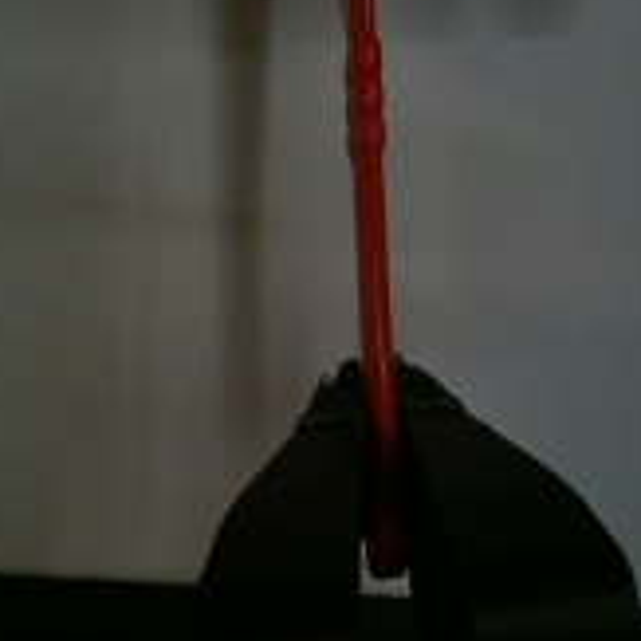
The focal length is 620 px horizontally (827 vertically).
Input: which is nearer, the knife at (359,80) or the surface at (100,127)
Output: knife at (359,80)
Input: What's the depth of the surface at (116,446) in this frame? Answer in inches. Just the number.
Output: 7.9
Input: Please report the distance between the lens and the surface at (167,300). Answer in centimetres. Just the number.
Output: 19.7
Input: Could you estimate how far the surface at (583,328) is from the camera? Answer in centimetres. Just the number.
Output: 20.0
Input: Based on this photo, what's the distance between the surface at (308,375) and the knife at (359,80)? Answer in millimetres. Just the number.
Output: 101
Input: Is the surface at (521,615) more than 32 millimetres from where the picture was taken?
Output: yes
